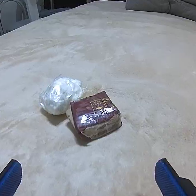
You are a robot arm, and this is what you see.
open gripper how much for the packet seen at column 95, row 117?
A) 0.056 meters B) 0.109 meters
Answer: A
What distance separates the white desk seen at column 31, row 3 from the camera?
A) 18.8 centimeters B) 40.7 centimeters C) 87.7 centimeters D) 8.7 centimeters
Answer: C
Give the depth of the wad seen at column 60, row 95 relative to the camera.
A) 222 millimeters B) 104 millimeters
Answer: A
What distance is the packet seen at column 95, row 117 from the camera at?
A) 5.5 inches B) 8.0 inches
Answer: B
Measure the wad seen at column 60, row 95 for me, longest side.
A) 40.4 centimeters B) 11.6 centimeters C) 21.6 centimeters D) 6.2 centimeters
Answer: D
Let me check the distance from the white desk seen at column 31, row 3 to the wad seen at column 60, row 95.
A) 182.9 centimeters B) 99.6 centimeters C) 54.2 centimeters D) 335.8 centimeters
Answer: B
